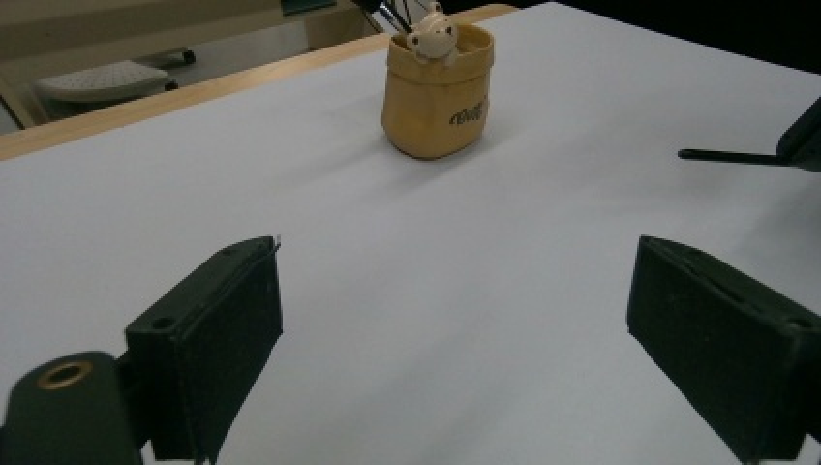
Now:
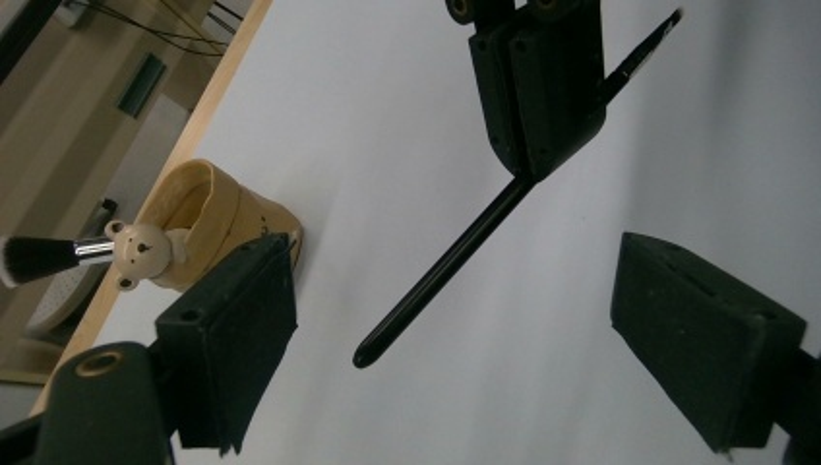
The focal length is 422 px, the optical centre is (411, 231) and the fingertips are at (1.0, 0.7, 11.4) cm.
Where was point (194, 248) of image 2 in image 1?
[456, 65]
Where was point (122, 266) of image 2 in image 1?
[423, 30]
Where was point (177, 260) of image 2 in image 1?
[445, 61]
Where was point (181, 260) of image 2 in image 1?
[446, 63]
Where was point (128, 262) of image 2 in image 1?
[433, 30]
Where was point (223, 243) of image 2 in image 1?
[464, 82]
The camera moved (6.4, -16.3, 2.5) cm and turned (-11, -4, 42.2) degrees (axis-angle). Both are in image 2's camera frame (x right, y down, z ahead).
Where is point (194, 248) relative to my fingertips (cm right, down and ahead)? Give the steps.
In image 1: (456, 65)
Lens distortion: small
Corrected for the turn = (456, 65) rotated by (11, 4, -42.2) degrees = (323, -26)
Shift in y = -26 - 248 = -274 px
Pixels from centre = -26 - 231 = -257 px
Depth = (focal length * move down - pixels from centre * move ahead) / shift = (422 * (-16.3) - (-257) * 2.5) / (-274) = (-6878.6 - (-642.5)) / (-274) = -6236.1 / (-274) = 22.8 cm
Right of the camera = (x - centre x) * depth / focal length = (194 - 411) * 22.8 / 422 = -11.7 cm
Down from the camera = (y - centre y) * depth / focal length = (248 - 231) * 22.8 / 422 = 0.9 cm
From the fingertips = (right, down, depth) - fingertips = (-11.7, 0.9, 22.8) - (1.0, 0.7, 11.4) = (-12.7, 0.2, 11.4) cm
Between the fingers? no
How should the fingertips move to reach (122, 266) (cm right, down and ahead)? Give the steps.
In image 1: (423, 30)
Lens distortion: small
Corrected for the turn = (423, 30) rotated by (11, 4, -42.2) degrees = (269, -31)
Shift in y = -31 - 266 = -297 px
Pixels from centre = -31 - 231 = -262 px
Depth = (focal length * move down - pixels from centre * move ahead) / shift = (422 * (-16.3) - (-262) * 2.5) / (-297) = (-6878.6 - (-655)) / (-297) = -6223.6 / (-297) = 21.0 cm
Right of the camera ~ -14.6 cm
Down from the camera ~ 1.7 cm
From the fingertips = (right, down, depth) - fingertips = (-14.6, 1.7, 21.0) - (1.0, 0.7, 11.4) = (-15.6, 1.0, 9.6) cm
Between the fingers? no
